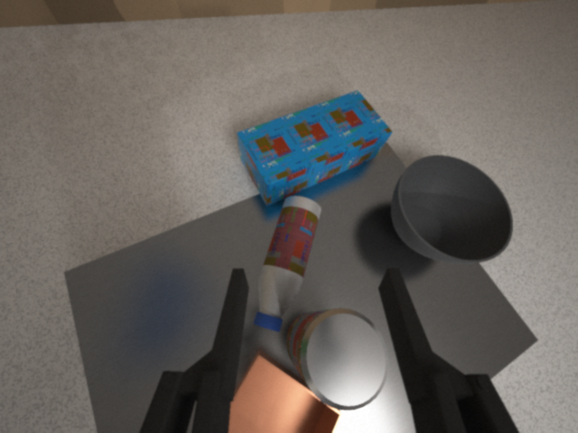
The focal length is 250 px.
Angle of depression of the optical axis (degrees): 67 deg
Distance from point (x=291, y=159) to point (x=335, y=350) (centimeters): 21.7 cm
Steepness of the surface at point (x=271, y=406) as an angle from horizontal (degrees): 0 deg
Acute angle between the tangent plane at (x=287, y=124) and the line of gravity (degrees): 90 deg
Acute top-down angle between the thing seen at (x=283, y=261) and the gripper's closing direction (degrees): 74 deg
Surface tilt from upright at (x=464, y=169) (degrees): 8 deg
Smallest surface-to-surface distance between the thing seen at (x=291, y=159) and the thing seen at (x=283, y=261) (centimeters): 1.3 cm
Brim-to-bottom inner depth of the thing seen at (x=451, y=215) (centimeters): 7.4 cm
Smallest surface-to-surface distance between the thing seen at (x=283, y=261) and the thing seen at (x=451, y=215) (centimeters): 8.8 cm
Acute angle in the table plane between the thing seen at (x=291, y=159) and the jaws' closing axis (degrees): 29 deg
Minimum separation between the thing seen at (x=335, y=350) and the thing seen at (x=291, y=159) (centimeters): 14.9 cm
